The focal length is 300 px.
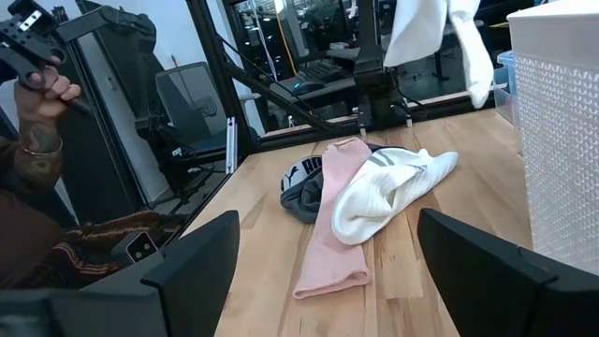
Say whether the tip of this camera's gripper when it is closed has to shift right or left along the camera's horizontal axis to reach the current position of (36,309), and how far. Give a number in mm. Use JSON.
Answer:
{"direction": "left", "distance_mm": 42}

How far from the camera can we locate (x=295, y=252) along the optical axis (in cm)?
39.2

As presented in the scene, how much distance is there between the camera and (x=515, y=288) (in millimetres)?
64

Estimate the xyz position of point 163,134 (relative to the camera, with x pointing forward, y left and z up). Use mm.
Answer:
(842, 387, 99)

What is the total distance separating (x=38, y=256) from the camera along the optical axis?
500mm

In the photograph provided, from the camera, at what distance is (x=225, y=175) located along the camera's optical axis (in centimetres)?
75.3

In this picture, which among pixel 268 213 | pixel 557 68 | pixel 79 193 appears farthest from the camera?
pixel 79 193

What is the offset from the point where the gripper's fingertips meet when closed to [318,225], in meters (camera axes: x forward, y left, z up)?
(0.288, -0.010, -0.053)

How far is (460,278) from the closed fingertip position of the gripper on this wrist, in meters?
0.043

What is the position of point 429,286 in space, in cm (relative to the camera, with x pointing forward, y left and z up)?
(28.5, -11.9, -11.0)

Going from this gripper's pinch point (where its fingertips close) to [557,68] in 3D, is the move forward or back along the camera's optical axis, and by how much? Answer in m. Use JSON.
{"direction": "forward", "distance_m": 0.079}

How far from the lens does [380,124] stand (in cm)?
72.3

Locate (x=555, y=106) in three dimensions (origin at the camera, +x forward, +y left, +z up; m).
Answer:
(0.198, -0.166, 0.042)

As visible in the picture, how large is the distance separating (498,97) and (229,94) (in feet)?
1.998

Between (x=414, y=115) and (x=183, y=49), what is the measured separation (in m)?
2.576

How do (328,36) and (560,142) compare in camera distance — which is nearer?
(560,142)

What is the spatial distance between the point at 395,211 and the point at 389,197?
0.019 meters

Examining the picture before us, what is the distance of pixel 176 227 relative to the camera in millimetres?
598

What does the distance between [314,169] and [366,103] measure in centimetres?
31.2

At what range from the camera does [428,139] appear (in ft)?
1.977

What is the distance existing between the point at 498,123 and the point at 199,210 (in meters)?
0.595

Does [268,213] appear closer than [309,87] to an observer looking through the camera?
Yes

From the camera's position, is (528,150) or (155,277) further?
(528,150)

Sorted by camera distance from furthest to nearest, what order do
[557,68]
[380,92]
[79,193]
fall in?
[79,193] > [380,92] > [557,68]

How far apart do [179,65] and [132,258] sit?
2.735 metres

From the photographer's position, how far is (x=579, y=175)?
7.46 inches

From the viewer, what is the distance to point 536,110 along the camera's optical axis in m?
0.220
